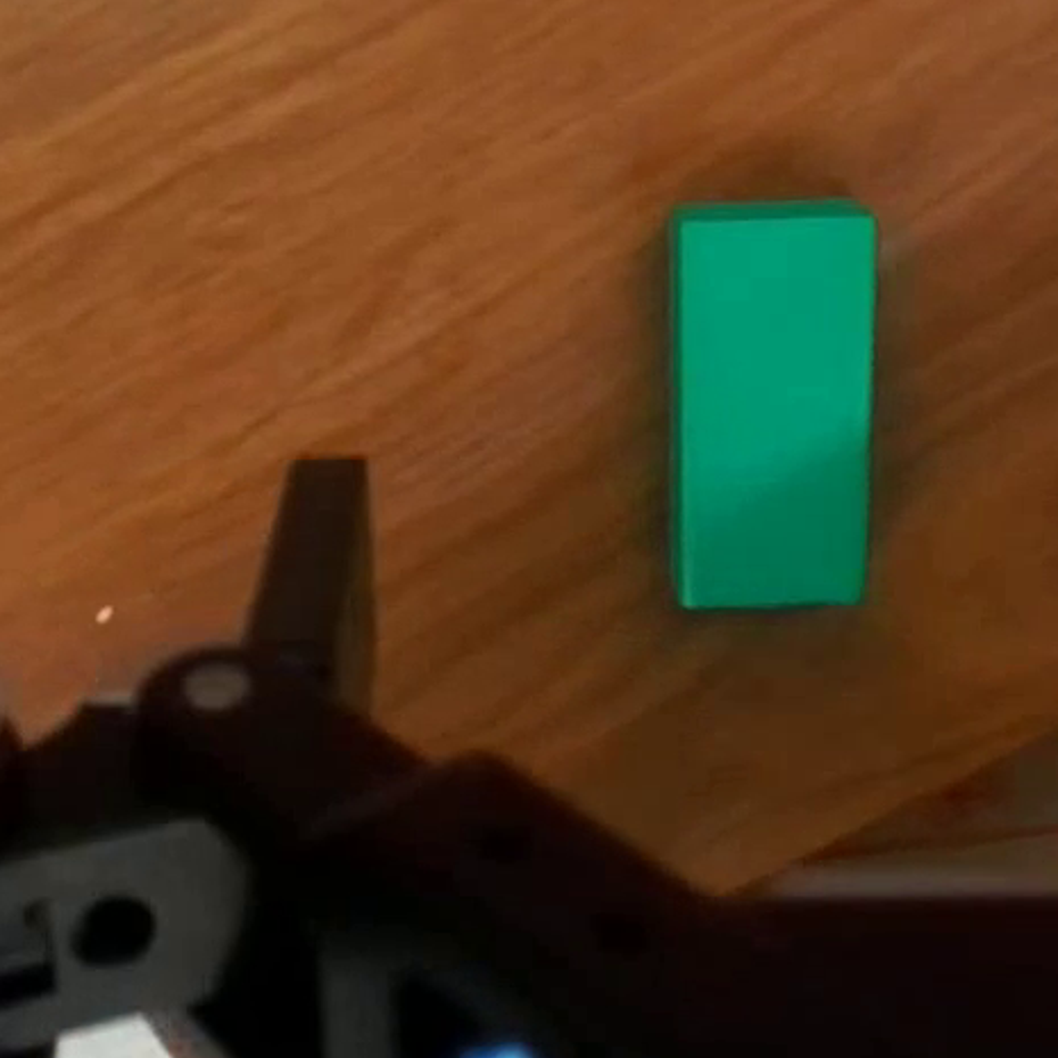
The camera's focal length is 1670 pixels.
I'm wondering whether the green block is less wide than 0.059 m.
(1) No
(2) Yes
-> (2) Yes
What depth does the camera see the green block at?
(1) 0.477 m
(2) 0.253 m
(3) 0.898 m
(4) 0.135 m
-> (2) 0.253 m
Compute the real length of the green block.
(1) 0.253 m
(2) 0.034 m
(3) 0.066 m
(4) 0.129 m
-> (3) 0.066 m
